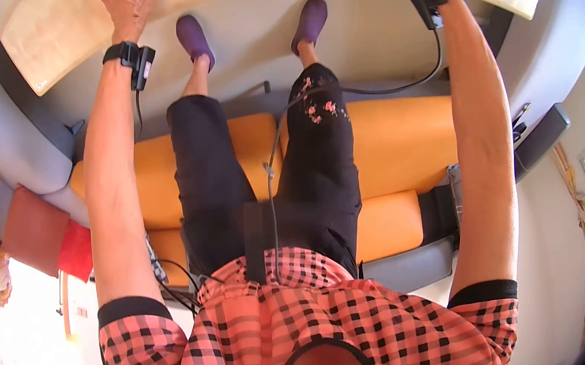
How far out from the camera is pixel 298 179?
18.70 inches

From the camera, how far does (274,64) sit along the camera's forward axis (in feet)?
3.026

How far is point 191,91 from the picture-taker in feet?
1.913

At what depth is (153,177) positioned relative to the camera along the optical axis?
103.1 cm

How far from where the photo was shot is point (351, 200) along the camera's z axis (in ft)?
1.584

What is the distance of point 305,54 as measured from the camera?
27.11 inches

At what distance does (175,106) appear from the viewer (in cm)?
51.9

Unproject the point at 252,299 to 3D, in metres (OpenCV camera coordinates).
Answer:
(-0.039, 0.116, 0.204)

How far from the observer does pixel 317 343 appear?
14.8 cm

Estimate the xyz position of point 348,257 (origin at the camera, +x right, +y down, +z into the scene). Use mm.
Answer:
(111, 152, 434)

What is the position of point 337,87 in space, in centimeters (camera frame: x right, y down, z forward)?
(12.6, -26.1, 58.9)

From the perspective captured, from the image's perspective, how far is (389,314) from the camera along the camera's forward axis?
0.557ft
